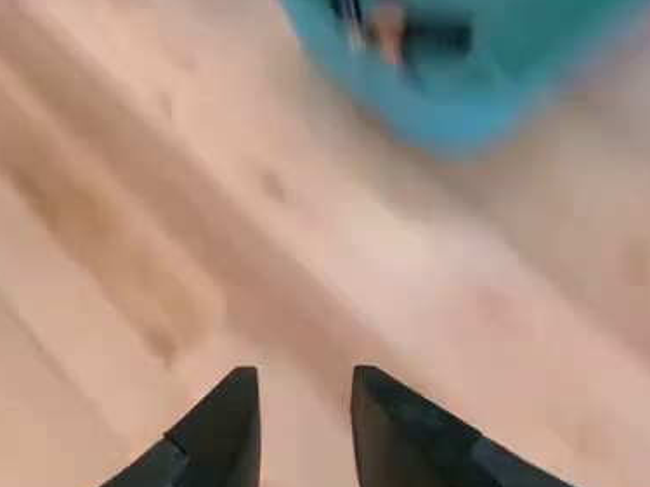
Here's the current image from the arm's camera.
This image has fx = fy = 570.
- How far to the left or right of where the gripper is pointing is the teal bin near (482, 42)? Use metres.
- Approximately 0.100 m to the right.
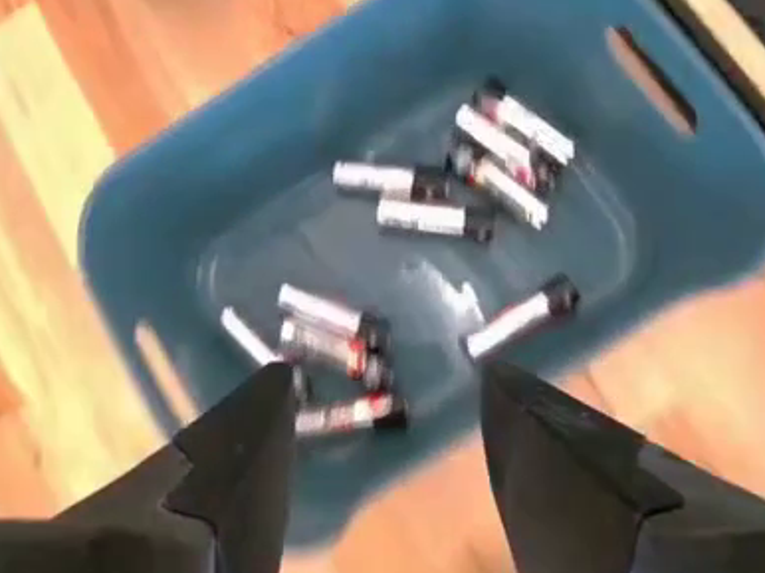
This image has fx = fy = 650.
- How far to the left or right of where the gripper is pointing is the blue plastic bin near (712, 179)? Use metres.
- Approximately 0.117 m to the right.
